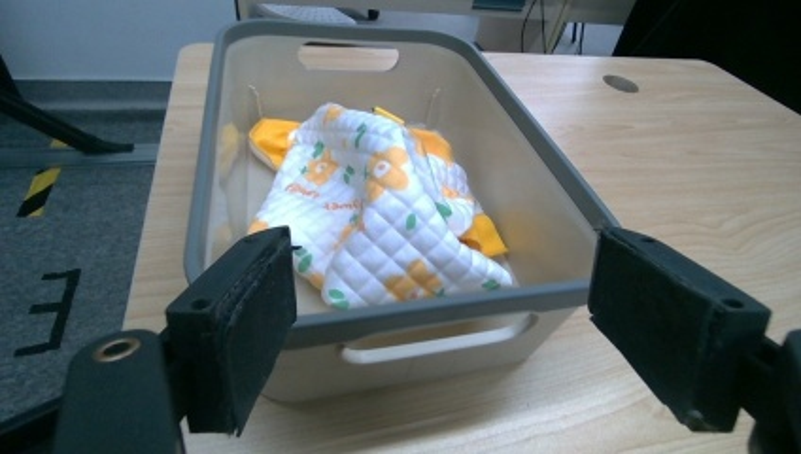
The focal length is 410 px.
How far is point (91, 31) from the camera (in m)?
1.172
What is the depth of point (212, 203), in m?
0.185
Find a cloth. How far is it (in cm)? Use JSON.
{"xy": [374, 203], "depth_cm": 19.6}
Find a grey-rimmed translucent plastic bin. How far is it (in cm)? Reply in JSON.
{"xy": [554, 220], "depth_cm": 23.9}
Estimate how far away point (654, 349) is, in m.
0.078
